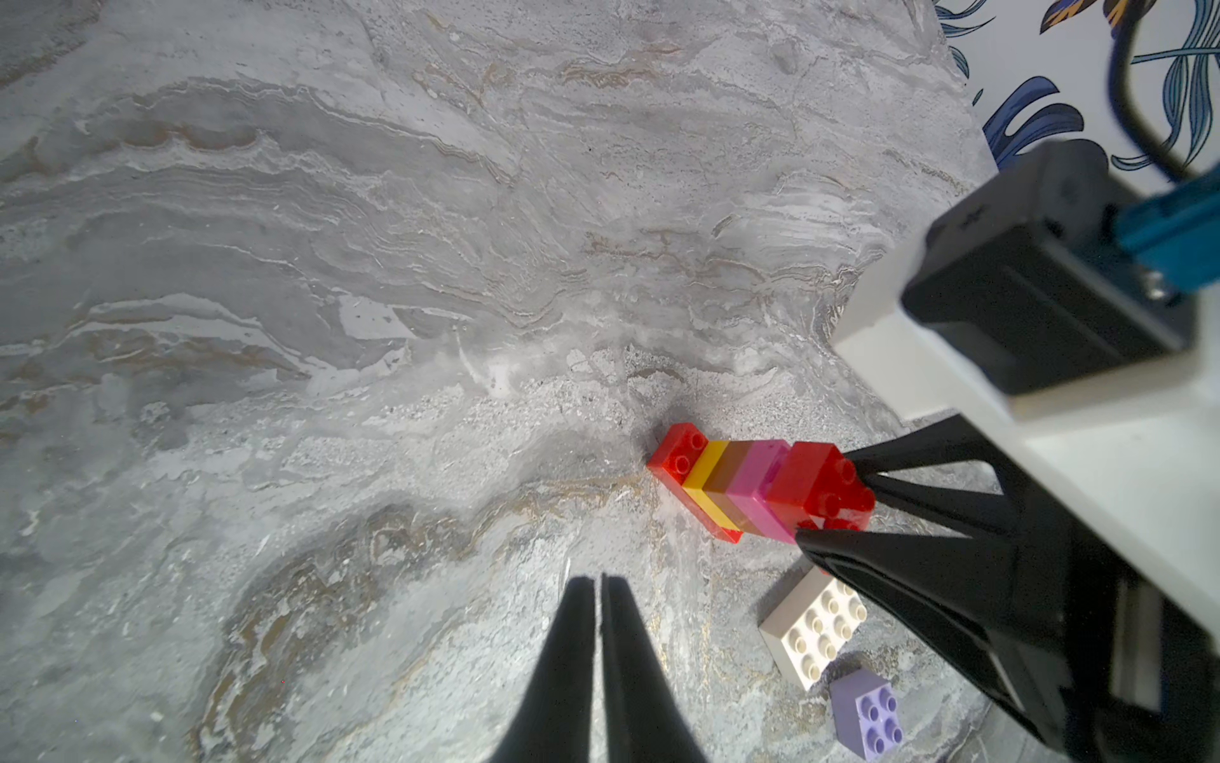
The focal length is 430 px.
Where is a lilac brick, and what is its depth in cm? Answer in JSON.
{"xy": [861, 695], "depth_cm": 25.7}
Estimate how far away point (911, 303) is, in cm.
9.4
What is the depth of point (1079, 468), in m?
0.093
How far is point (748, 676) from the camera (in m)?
0.252
